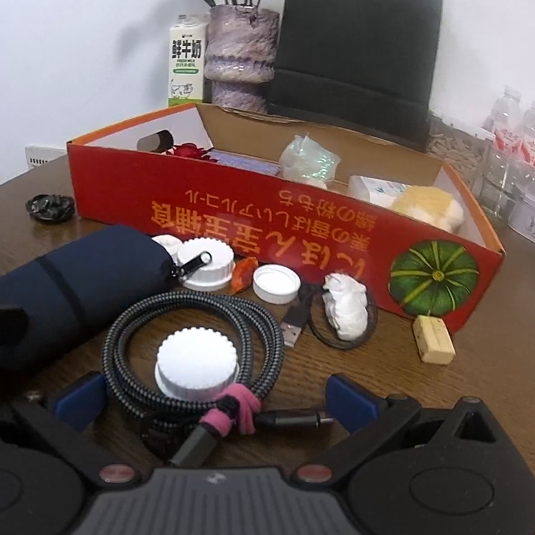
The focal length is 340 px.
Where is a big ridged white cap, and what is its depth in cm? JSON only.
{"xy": [196, 363], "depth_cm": 15.3}
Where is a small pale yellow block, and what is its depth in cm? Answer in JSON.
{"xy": [434, 340], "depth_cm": 17.4}
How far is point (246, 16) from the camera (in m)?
0.413
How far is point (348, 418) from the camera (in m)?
0.108
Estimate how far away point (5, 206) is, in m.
0.313
